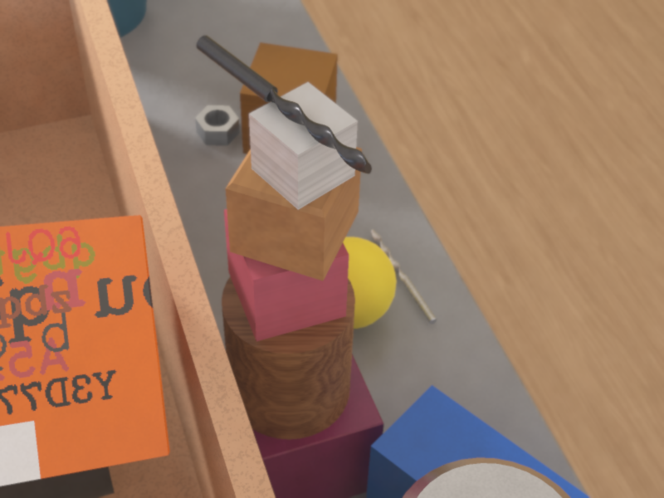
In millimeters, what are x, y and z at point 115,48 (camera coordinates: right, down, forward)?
(-83, -77, 421)

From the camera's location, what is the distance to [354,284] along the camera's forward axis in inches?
18.00

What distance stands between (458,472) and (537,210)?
1274mm

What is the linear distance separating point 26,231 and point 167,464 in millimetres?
162

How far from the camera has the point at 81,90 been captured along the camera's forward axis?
557mm

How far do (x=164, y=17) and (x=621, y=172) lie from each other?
1.084 metres

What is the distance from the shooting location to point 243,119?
0.540 metres

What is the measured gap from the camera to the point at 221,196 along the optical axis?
21.16 inches

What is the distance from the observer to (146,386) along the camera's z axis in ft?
1.026

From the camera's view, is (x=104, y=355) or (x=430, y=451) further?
(x=430, y=451)

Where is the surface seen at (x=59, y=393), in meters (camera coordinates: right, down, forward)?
(-0.075, 0.040, 0.302)

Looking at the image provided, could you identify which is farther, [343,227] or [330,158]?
[343,227]

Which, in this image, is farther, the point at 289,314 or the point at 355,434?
the point at 355,434

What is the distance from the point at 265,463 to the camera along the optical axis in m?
0.389

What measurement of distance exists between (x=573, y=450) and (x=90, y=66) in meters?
0.940

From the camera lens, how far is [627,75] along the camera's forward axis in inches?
68.08

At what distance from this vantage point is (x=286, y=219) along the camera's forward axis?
0.317 meters
